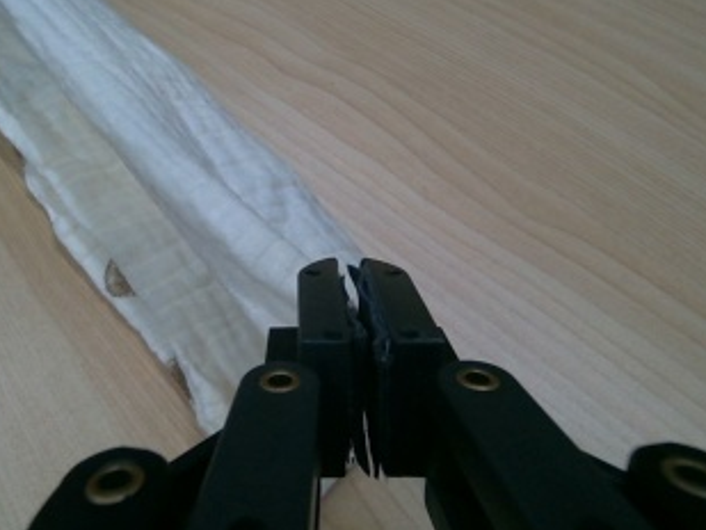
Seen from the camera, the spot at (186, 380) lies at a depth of 15.2 centimetres.
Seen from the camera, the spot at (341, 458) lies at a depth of 7.5 centimetres.
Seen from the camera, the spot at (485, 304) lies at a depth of 17.5 centimetres.
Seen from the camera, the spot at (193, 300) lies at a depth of 16.8 centimetres.
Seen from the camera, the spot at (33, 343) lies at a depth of 15.7 centimetres.
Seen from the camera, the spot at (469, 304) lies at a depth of 17.5 centimetres.
